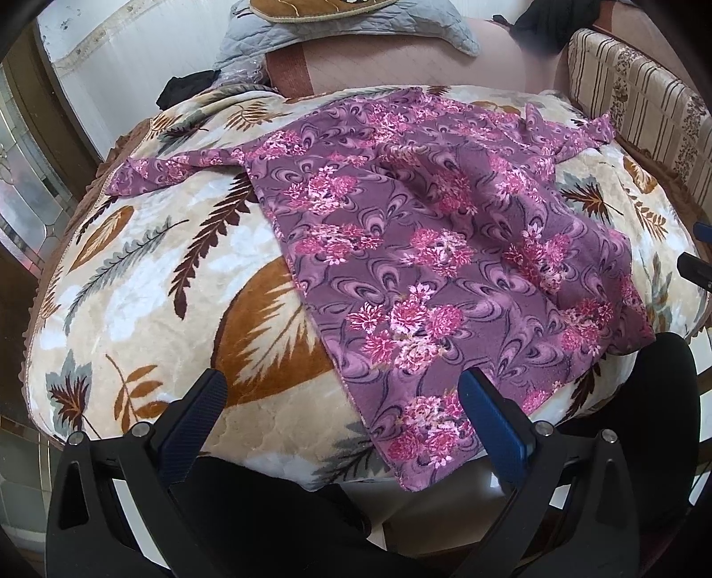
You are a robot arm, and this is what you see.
sensor-to-leaf-patterned blanket located at 147,276 distance: 24.5 cm
which farther pixel 523,241 or pixel 163,181: Pixel 163,181
pixel 345,294 distance from viewpoint: 20.8 cm
pixel 541,327 z distance from camera: 17.1 cm
depth at pixel 293,306: 21.2 cm
distance from pixel 524,324 to pixel 293,306: 18.2 cm
distance the leaf-patterned blanket located at 147,276 to pixel 541,327: 38.0 cm
pixel 158,329 camera distance: 21.2 cm
